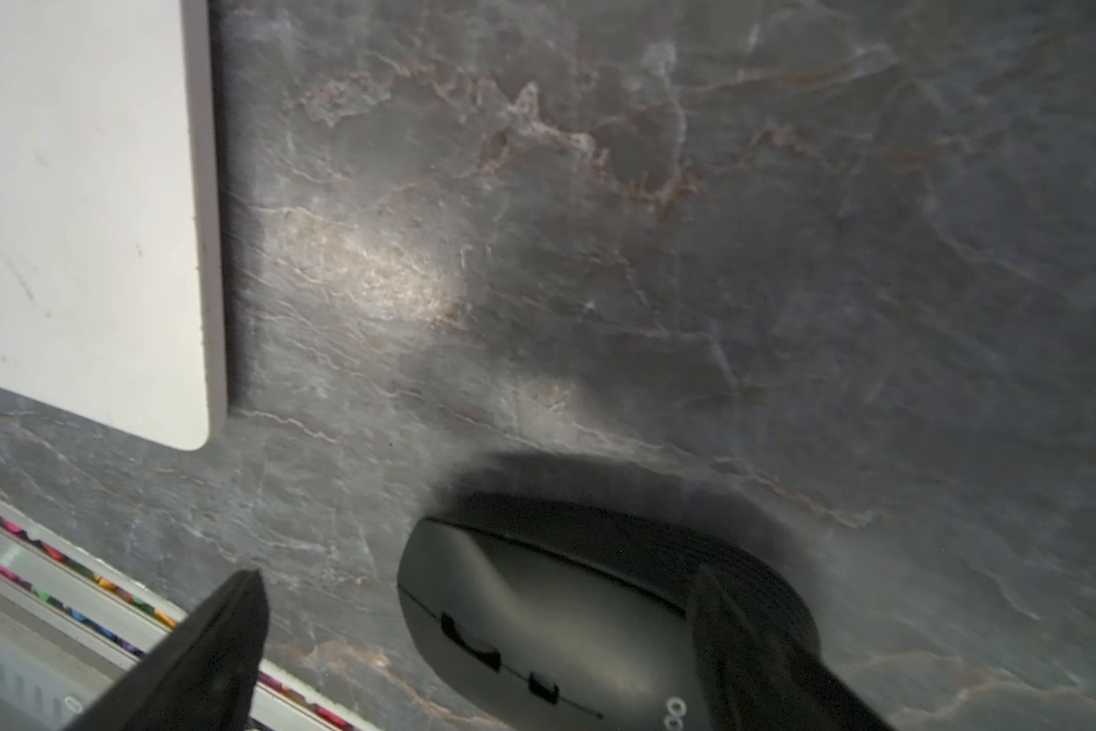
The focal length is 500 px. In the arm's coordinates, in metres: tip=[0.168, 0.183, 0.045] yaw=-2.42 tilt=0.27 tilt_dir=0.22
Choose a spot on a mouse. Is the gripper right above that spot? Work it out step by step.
Mouse: pixel (542, 589)
Spot straight below the gripper: (510, 480)
Gap right in the image ≈ 0.012 m
Gap up in the image ≈ -0.014 m
Image right, in the arm's axes = (cos(yaw), sin(yaw)) = (cos(-2.42), sin(-2.42)) = (-0.751, -0.661)
Image up, in the arm's axes = (-sin(yaw), cos(yaw)) = (0.661, -0.751)
Move = gap right × image right + gap up × image up = 0.012 × (-0.751, -0.661) + (-0.014) × (0.661, -0.751) = (-0.018, 0.003) m
Target = tip + move = (0.168, 0.183) + (-0.018, 0.003) = (0.150, 0.186) m
Length of the move = √((-0.018)² + 0.003²) = 0.018 m
Lined up (within 0.02 m)? 0.018 < 0.02, so yes
